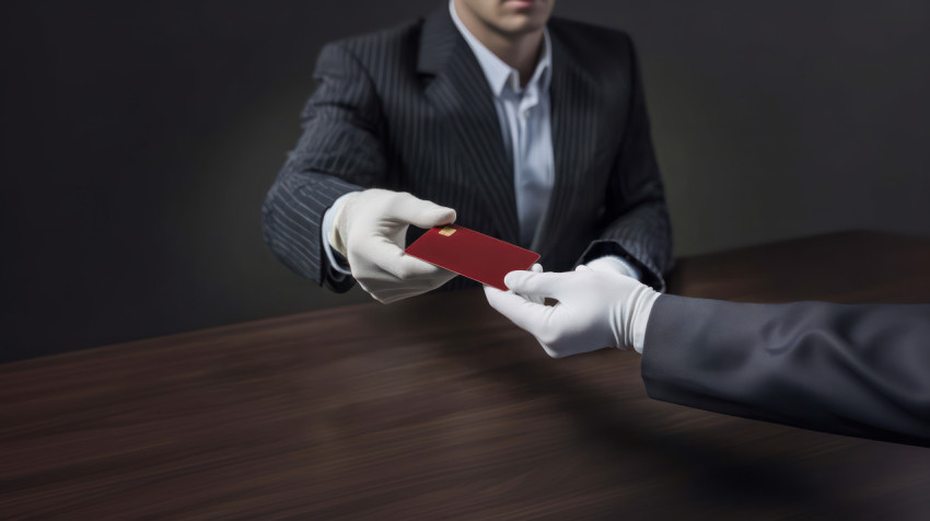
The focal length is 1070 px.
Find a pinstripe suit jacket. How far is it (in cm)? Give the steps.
Position in the image: (464, 153)
Edges: (303, 137), (654, 160)
Span in the image = √((654 - 303)² + (160 - 137)²) = 352 px
Physical span ≈ 46.8 cm
Distance = focal length · physical span / span in the image = 1070 · 46.8 / 352 = 142.3 cm
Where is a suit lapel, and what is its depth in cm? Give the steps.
Position in the image: (469, 118)
Edges: (432, 15), (515, 241)
Span in the image = √((515 - 432)² + (241 - 15)²) = 241 px
Physical span ≈ 31.6 cm
Distance = focal length · physical span / span in the image = 1070 · 31.6 / 241 = 140.3 cm
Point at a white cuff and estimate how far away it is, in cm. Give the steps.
Position in the image: (326, 236)
Edges: (333, 201), (340, 279)
Span in the image = √((340 - 333)² + (279 - 201)²) = 78 px
Physical span ≈ 8.6 cm
Distance = focal length · physical span / span in the image = 1070 · 8.6 / 78 = 118.0 cm
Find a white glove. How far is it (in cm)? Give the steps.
Position in the image: (577, 309)
Edges: (489, 300), (647, 315)
Span in the image = √((647 - 489)² + (315 - 300)²) = 159 px
Physical span ≈ 14.2 cm
Distance = focal length · physical span / span in the image = 1070 · 14.2 / 159 = 95.6 cm
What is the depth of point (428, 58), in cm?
142.2
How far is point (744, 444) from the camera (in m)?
0.899
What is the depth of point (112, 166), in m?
1.834
